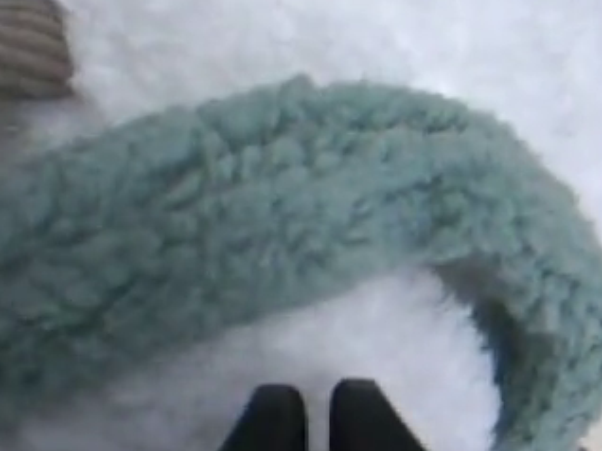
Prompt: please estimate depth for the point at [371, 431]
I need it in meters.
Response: It's roughly 0.100 m from the lens.

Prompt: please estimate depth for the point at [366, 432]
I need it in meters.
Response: It's roughly 0.099 m from the lens.

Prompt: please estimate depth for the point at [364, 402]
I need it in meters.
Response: It's roughly 0.108 m from the lens.

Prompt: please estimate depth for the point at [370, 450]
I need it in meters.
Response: It's roughly 0.095 m from the lens.

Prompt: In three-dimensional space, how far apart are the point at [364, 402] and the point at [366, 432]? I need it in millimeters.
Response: Roughly 9 mm.

